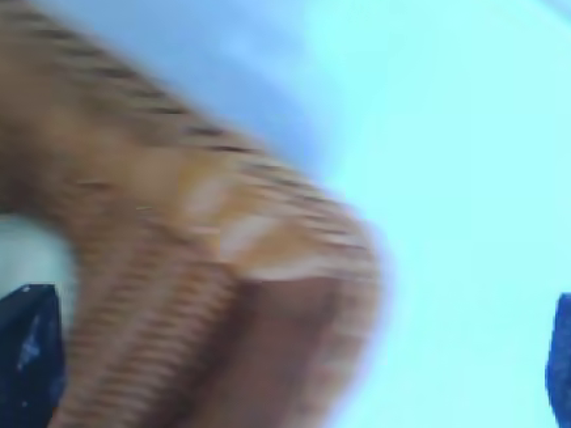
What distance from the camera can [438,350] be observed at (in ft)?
0.969

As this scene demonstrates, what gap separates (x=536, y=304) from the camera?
308 millimetres

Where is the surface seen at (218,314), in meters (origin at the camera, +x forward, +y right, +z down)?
(0.299, -0.029, 0.044)

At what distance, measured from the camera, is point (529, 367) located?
0.303 metres

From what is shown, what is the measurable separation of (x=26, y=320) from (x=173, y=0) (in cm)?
23.9

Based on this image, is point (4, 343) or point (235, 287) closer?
point (4, 343)

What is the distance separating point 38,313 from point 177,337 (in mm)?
188

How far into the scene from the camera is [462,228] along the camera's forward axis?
0.307m

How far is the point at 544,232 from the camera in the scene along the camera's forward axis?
313 mm

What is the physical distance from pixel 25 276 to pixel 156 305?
0.178 feet

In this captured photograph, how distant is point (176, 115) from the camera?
0.753 feet

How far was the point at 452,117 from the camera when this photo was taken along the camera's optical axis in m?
0.318

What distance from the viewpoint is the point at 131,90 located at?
0.230 meters

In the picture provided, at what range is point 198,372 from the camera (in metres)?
0.297

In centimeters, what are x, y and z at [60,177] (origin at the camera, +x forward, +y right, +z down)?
(29.7, -9.8, -1.6)

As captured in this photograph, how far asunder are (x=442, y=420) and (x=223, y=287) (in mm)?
109

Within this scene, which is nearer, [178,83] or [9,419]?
[9,419]

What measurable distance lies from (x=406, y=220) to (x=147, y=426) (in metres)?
0.141

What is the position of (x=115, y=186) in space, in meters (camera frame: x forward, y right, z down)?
(0.299, -0.075, -0.012)

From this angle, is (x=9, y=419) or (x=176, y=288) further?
(x=176, y=288)

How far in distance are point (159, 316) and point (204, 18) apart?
0.456ft
